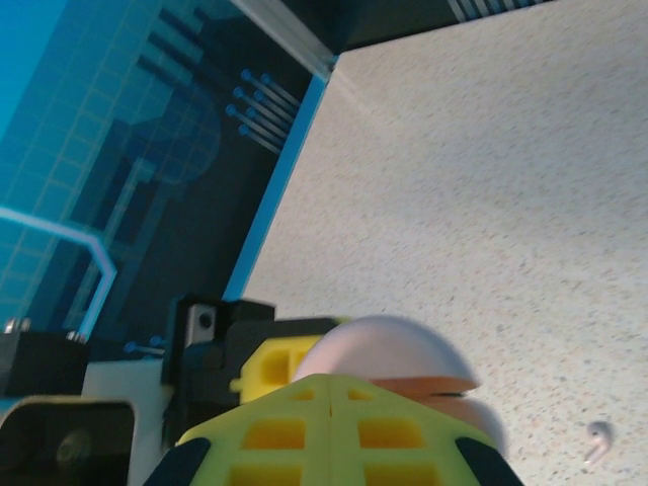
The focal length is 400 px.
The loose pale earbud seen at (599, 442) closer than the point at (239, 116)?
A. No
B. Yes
B. Yes
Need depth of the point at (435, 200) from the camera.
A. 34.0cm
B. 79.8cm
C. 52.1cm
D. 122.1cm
C. 52.1cm
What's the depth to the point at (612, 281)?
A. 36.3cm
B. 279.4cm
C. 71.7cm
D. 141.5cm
A. 36.3cm
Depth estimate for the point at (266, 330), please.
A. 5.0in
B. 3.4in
A. 5.0in
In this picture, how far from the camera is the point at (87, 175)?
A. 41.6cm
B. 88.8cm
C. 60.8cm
C. 60.8cm
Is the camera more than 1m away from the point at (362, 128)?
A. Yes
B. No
B. No
